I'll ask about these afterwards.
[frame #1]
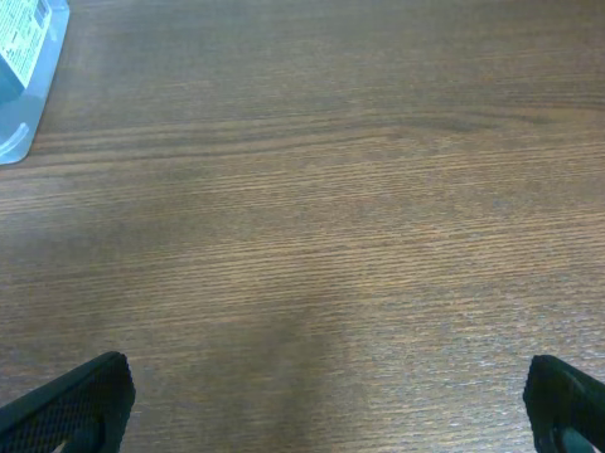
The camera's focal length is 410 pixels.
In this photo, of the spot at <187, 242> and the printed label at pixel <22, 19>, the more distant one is the printed label at pixel <22, 19>.
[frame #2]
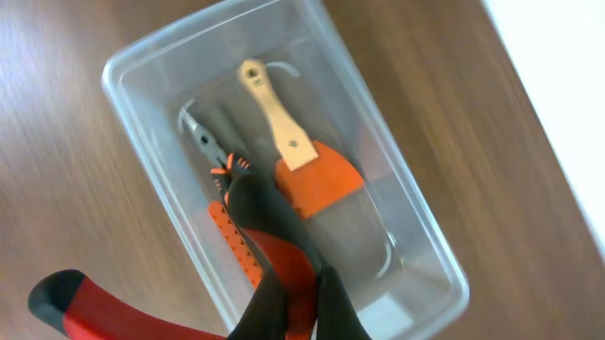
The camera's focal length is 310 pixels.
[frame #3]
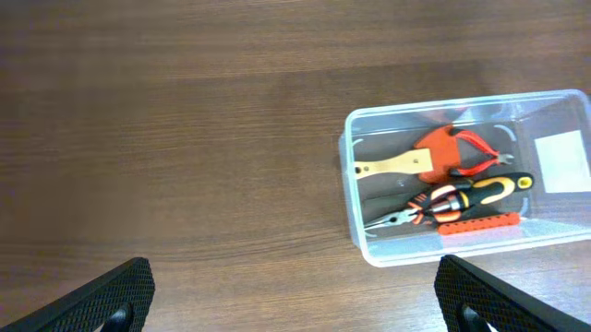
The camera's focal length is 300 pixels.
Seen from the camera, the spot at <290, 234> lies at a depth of 43 centimetres.
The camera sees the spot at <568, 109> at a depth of 39 centimetres.
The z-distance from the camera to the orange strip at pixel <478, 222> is 43 centimetres.
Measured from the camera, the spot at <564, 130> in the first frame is 25 centimetres away.
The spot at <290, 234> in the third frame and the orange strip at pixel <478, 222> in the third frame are 27 centimetres apart.
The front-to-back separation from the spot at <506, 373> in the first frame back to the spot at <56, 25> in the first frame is 14 centimetres.
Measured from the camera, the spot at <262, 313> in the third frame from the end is 20 centimetres away.
